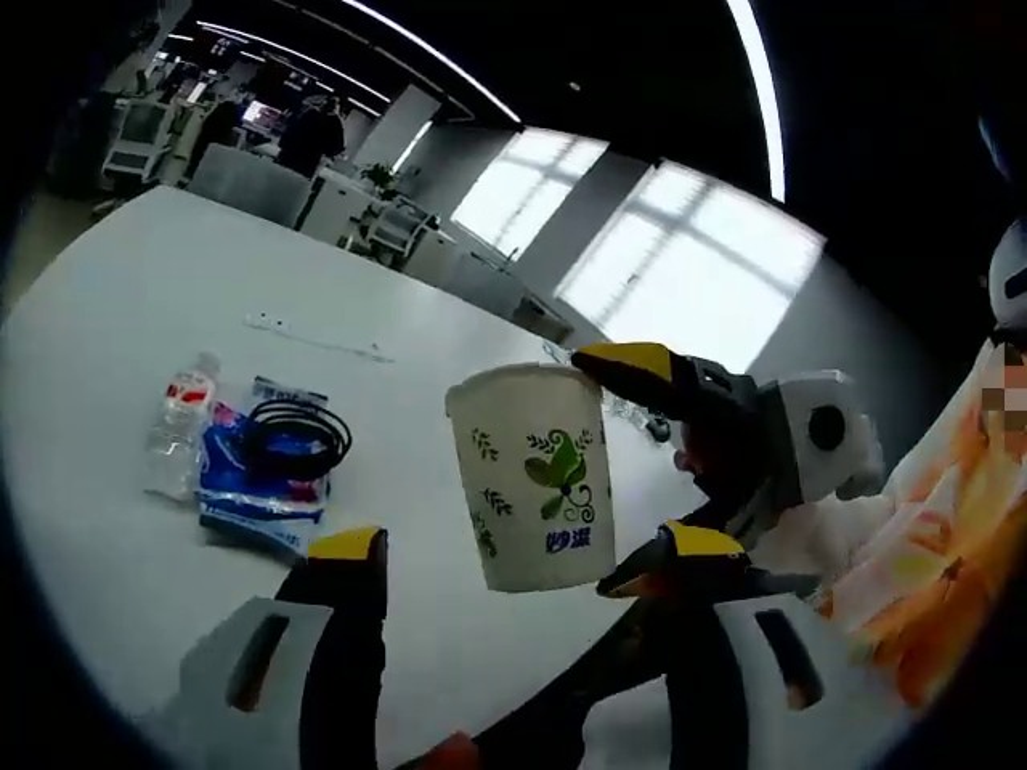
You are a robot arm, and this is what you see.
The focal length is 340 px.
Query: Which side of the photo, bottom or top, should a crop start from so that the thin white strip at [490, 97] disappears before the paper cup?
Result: top
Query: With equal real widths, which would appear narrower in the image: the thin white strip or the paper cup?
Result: the thin white strip
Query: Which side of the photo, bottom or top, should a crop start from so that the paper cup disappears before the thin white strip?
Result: bottom
